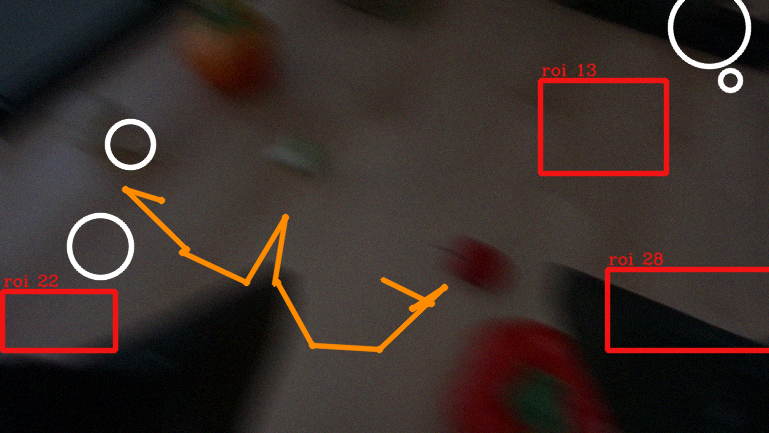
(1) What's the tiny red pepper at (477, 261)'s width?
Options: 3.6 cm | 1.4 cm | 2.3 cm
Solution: 3.6 cm
